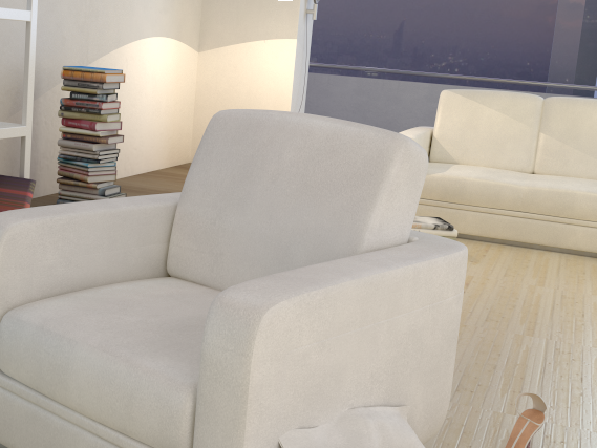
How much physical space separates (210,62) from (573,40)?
11.4 ft

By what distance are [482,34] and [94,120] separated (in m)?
10.7

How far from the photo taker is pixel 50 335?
2033 mm

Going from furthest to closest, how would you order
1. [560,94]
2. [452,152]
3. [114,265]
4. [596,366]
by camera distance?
[560,94], [452,152], [596,366], [114,265]

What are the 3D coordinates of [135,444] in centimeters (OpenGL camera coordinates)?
(-33, -45, -189)

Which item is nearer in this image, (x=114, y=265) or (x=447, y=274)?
(x=447, y=274)

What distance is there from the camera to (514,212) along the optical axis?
18.0 ft

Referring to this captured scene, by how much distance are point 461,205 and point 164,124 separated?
6.52 feet

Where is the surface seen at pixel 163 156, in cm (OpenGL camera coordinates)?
(-90, 45, -615)

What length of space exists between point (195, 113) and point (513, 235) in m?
2.38

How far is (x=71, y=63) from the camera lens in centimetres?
485

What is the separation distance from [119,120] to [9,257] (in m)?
2.45

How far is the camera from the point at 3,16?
11.3 feet

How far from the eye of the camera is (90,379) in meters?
1.94

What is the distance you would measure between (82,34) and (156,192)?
969mm

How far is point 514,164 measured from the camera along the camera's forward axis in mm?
5961

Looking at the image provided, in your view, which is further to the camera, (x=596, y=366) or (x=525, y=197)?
(x=525, y=197)

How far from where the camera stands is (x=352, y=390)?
1.99 meters

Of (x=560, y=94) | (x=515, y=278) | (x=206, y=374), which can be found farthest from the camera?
(x=560, y=94)

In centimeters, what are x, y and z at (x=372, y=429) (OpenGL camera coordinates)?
(15, -43, -197)

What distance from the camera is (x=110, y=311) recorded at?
7.05 ft

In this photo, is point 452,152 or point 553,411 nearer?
point 553,411

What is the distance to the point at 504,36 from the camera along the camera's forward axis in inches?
566
